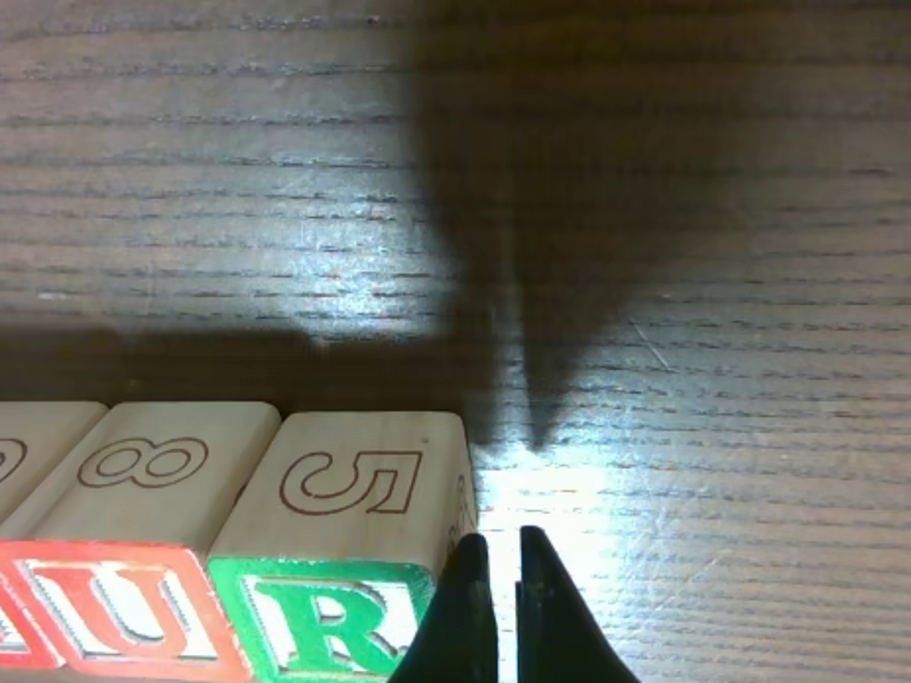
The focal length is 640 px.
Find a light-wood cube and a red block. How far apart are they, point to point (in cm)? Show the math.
Light-wood cube: pixel (113, 530), depth ≈ 8.3 cm
Red block: pixel (119, 597), depth ≈ 8.6 cm
Gap across the image ≈ 1.0 cm
Depth gap = 8.6 - 8.3 = 0.3 cm
Straight-line distance = √(gap across the image² + depth gap²) = √(1.0² + 0.3²) = 1.0 cm
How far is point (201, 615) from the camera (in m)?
0.087
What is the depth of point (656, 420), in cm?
10.0
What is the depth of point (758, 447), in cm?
10.1
